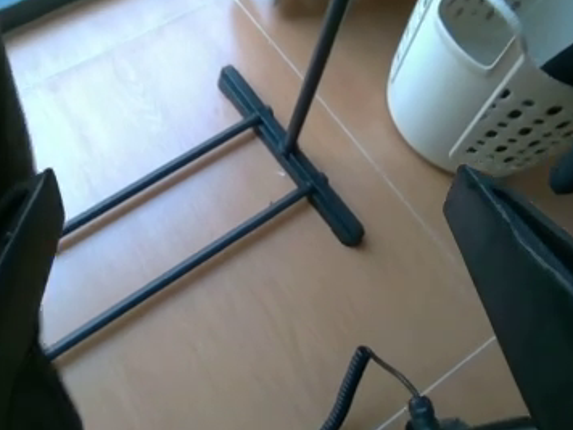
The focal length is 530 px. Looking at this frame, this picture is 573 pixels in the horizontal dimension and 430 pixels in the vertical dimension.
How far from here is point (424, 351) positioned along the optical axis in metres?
0.86

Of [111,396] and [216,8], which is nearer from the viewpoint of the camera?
[111,396]

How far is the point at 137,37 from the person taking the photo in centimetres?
101.7

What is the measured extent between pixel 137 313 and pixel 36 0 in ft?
2.11

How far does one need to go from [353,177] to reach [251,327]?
33.0cm

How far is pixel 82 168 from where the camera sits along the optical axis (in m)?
0.88

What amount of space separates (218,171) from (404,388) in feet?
1.53

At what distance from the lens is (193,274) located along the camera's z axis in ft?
2.78

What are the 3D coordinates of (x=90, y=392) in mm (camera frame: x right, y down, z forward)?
(-289, 262, 748)

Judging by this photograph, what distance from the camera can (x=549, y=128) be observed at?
0.80 m

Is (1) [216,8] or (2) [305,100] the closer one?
(2) [305,100]

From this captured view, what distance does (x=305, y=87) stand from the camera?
76.4 cm

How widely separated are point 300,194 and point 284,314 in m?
0.21

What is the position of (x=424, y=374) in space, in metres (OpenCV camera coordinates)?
(0.208, 0.246, 0.846)

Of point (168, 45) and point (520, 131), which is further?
point (168, 45)

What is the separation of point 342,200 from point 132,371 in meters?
0.45

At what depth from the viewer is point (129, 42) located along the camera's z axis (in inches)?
39.78

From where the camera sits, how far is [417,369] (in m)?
0.85

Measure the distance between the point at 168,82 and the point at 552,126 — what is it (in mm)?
640

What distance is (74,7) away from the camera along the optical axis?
1035 millimetres

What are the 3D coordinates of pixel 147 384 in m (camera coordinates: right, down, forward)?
(-0.209, 0.252, 0.767)
